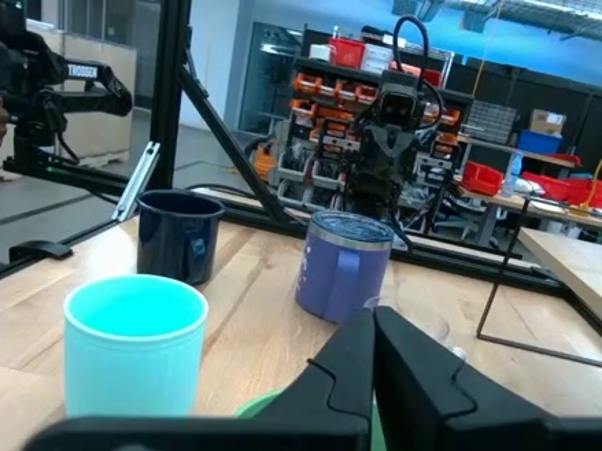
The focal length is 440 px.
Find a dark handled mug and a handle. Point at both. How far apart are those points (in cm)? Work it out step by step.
Dark handled mug: pixel (183, 220), depth ≈ 47.3 cm
Handle: pixel (342, 295), depth ≈ 46.9 cm
Offset in the image plane ≈ 18.8 cm
Depth offset = 47.3 − 46.9 = 0.4 cm
Distance = √(offset in the image plane² + depth offset²) = √(18.8² + 0.4²) = 18.8 cm
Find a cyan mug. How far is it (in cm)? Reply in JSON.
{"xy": [135, 314], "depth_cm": 32.1}
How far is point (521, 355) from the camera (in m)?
0.521
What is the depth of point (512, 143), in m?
4.214
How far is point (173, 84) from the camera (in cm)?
70.4
